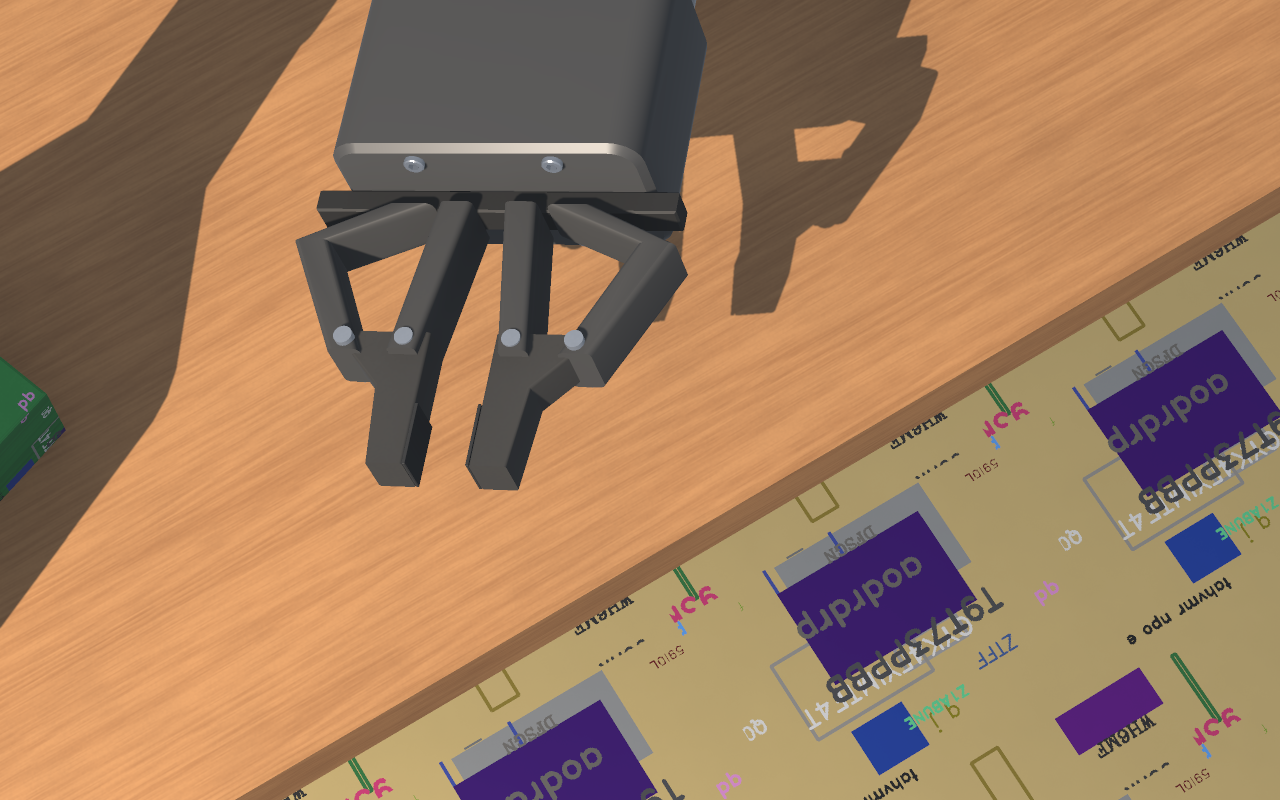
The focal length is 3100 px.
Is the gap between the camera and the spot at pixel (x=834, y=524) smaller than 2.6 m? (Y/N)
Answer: Y
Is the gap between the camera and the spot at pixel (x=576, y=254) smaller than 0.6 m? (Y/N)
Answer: N
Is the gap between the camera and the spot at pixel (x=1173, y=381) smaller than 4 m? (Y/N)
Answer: Y
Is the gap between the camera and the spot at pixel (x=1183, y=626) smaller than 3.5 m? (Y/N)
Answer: Y
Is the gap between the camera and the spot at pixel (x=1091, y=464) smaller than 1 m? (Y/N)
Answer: N
